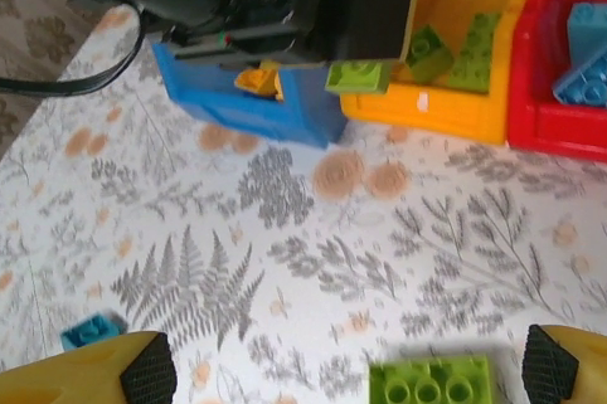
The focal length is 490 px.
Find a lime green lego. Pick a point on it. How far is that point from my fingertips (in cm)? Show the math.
Where the fingertips would meet: at (348, 351), depth ≈ 9.3 cm
Lime green lego: at (433, 392), depth ≈ 24.7 cm
Ahead = object depth - fingertip depth = 24.7 - 9.3 = 15.4 cm
Right of the fingertips ≈ 4.5 cm
Down from the fingertips ≈ 8.0 cm
Straight-line distance = √(ahead² + right² + down²) = √(15.4² + 4.5² + 8.0²) = 17.9 cm
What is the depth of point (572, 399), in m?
0.076
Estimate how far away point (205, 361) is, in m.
0.339
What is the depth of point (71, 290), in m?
0.441
